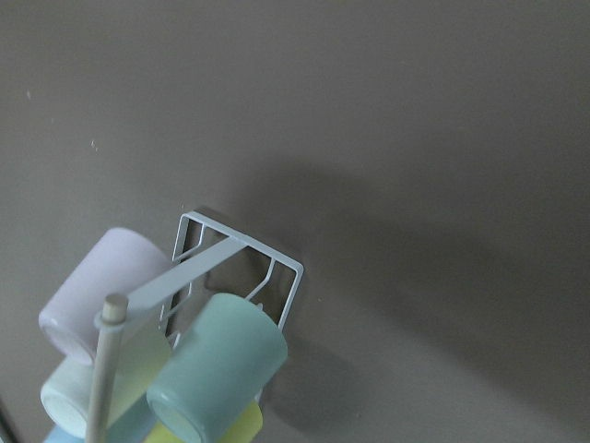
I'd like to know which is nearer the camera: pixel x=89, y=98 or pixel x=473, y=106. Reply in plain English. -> Pixel x=473, y=106 is nearer the lens.
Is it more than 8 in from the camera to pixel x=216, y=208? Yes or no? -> Yes.
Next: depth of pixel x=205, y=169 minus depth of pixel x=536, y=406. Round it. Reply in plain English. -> by 3 in
